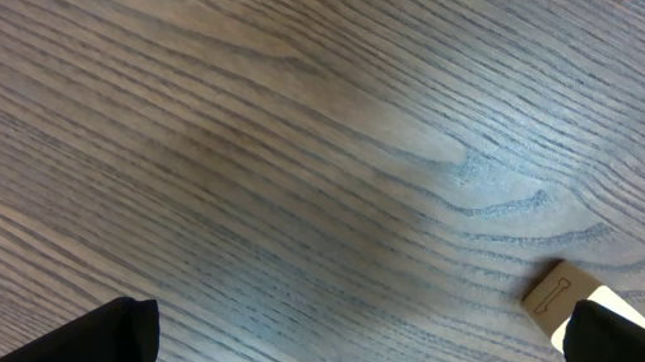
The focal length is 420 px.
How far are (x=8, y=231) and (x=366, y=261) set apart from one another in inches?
6.41

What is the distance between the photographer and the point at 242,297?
0.618 ft

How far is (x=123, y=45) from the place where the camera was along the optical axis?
0.178 m

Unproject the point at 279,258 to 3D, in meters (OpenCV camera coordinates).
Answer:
(-0.018, 0.034, 0.184)

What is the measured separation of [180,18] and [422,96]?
0.346 feet

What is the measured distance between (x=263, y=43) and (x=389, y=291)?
119mm

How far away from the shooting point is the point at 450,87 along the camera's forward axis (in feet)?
0.550

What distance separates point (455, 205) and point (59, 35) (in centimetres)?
18.3

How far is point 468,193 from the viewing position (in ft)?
0.567

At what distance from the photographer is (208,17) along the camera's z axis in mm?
173

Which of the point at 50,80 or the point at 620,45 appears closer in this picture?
the point at 620,45

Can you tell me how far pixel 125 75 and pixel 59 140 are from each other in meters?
0.042

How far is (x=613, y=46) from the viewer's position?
0.524ft

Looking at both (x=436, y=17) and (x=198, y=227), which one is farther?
(x=198, y=227)

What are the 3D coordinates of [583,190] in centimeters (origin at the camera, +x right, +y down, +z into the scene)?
(11.0, 0.4, 16.8)

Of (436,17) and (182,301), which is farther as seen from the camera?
(182,301)

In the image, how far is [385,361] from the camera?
0.187 meters

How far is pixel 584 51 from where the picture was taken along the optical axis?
161 millimetres

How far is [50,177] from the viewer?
0.620 ft

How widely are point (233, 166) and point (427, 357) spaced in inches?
4.78

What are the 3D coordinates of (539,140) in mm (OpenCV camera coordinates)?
(91, -17, 167)
